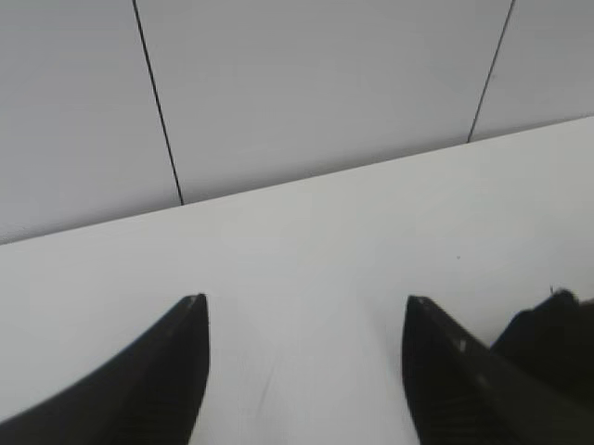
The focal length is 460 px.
the surface at <211, 205> z-depth: 47 centimeters
deeper of the surface at <395, 85> and the surface at <141, 424>: the surface at <395, 85>
distance from the surface at <129, 341> to the surface at <326, 237>: 20 centimeters
the surface at <326, 237> z-depth: 45 centimeters
straight-line distance the surface at <141, 424> to the surface at <397, 20>: 49 centimeters
the surface at <126, 386> depth (from camera): 8 centimeters
additional distance the surface at <397, 20> beyond the surface at <129, 341>: 12 centimeters
the surface at <211, 205> ↔ the surface at <126, 386> distance: 40 centimeters
